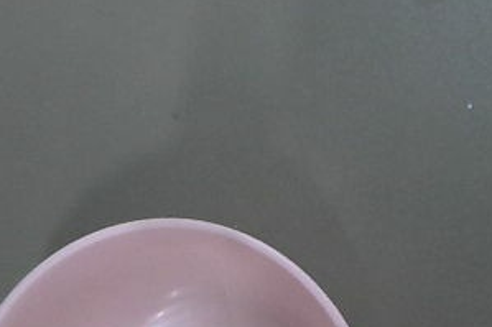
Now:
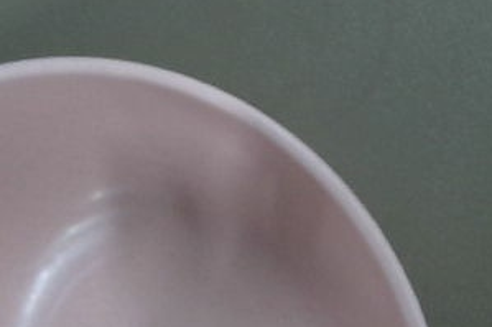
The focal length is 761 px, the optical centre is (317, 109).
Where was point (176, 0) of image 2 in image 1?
[209, 163]
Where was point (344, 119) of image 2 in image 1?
[321, 235]
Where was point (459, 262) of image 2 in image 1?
[399, 325]
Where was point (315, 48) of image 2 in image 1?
[300, 190]
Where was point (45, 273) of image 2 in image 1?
out of view
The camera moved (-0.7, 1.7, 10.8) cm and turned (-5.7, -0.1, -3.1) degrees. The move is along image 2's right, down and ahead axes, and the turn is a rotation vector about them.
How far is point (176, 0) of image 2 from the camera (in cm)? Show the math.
Match in image 1: (209, 163)
Lens distortion: small
With the camera's turn undone = (209, 163) rotated by (5.7, 0.1, 3.1) degrees = (210, 81)
Shift in y = 81 - 0 = 81 px
Pixels from centre = 81 - 109 = -28 px
Depth = (focal length · move down - pixels from centre · move ahead) / shift = (761 · 1.7 - (-28) · 10.8) / 81 = (1293.7 - (-302.4)) / 81 = 1596.1 / 81 = 19.7 cm
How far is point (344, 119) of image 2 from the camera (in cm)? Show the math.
Match in image 1: (321, 235)
Lens distortion: small
With the camera's turn undone = (321, 235) rotated by (5.7, 0.1, 3.1) degrees = (318, 158)
Shift in y = 158 - 119 = 39 px
Pixels from centre = 158 - 109 = 49 px
Depth = (focal length · move down - pixels from centre · move ahead) / shift = (761 · 1.7 - 49 · 10.8) / 39 = (1293.7 - 529.2) / 39 = 764.5 / 39 = 19.6 cm
